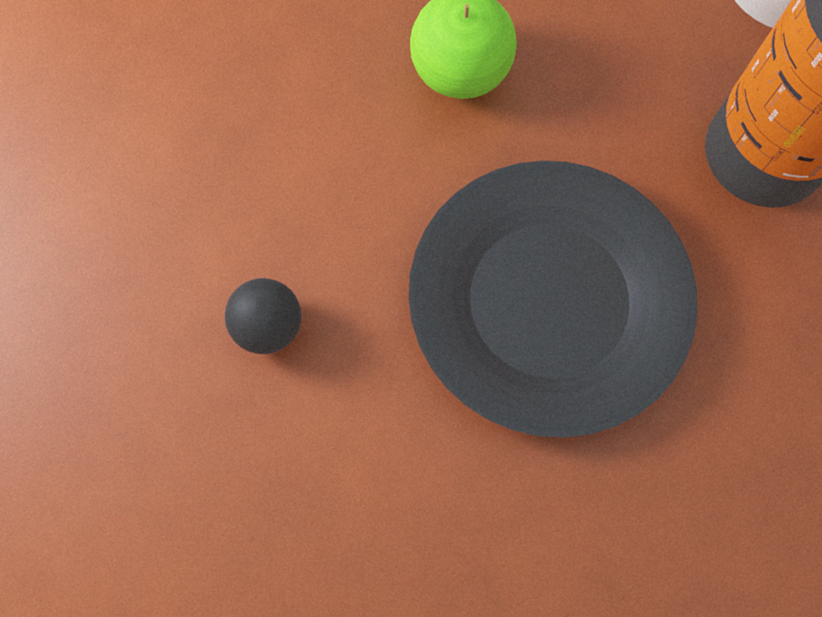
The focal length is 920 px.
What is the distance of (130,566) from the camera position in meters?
0.50

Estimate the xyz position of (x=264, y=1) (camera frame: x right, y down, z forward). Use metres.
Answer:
(-0.095, -0.199, 0.598)

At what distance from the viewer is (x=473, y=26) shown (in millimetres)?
526

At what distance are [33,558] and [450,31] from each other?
0.37 metres

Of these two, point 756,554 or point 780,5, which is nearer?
point 756,554

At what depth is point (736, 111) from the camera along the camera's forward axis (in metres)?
0.51

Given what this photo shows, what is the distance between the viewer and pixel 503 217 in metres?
0.55

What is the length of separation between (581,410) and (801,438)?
5.01 inches

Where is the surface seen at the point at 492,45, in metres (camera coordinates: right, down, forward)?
(0.047, -0.151, 0.530)

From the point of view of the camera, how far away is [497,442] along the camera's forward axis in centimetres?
51.9

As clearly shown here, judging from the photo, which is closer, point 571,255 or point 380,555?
point 380,555

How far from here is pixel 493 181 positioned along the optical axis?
0.55 metres

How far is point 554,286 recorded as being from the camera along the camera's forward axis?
54.0 cm

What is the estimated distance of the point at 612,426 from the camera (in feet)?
1.66

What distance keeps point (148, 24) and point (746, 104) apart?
0.37m

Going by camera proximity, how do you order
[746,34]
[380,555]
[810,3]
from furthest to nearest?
1. [746,34]
2. [380,555]
3. [810,3]

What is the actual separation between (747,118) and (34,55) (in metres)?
0.44
